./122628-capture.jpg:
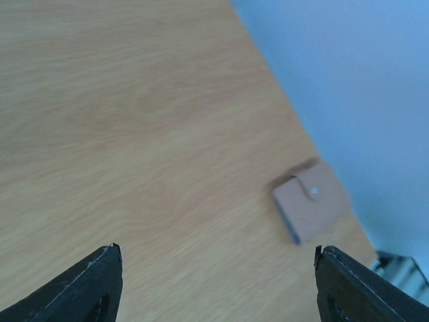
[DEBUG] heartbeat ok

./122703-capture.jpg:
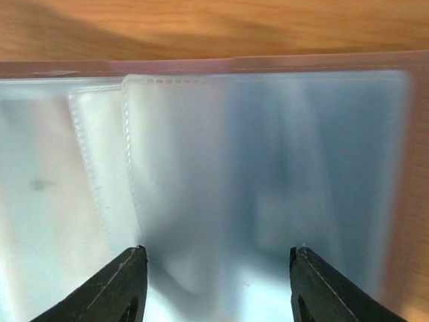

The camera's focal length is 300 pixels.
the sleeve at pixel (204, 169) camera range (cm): 10.0
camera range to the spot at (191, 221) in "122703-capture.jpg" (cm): 10.6
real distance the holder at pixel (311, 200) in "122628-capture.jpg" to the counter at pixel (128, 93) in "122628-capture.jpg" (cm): 25.7
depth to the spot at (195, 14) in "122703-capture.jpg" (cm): 9.3
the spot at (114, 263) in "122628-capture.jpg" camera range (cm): 9.2
